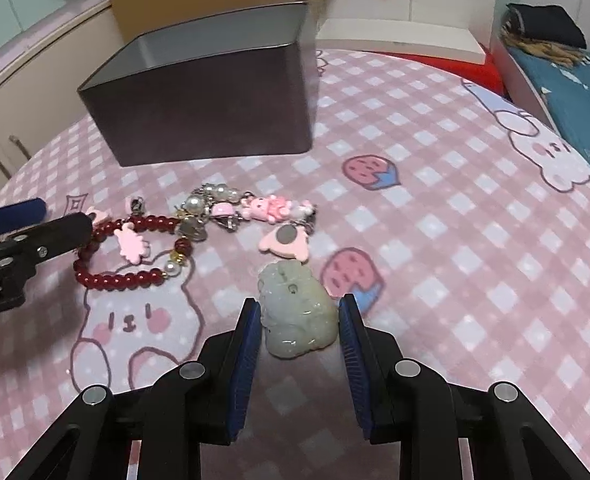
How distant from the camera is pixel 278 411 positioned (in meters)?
0.110

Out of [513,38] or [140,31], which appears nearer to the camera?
[140,31]

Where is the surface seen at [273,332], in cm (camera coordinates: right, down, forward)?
(-0.8, 3.6, 12.4)

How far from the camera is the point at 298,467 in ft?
0.317

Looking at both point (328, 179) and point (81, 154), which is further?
point (81, 154)

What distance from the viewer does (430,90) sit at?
8.51 inches

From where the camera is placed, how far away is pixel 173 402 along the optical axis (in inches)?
2.64

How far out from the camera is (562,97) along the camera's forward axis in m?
0.670

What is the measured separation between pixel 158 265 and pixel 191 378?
0.093 metres

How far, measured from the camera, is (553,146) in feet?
0.552

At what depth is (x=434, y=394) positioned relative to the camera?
0.067 m

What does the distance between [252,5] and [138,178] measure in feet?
2.219

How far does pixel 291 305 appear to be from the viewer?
0.128m

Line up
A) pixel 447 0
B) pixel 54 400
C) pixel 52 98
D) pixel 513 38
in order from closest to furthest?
pixel 54 400, pixel 52 98, pixel 513 38, pixel 447 0

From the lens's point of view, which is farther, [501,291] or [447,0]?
[447,0]

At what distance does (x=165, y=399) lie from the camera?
0.068 meters

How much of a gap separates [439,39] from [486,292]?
1253mm

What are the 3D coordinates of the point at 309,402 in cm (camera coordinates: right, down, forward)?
(0.5, 6.0, 11.1)

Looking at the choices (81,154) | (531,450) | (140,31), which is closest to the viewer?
(531,450)

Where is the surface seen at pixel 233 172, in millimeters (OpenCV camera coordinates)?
(-36, -40, 188)

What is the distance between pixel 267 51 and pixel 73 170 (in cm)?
19.7

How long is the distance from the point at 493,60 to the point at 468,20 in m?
0.208

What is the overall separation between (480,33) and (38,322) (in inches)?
65.00
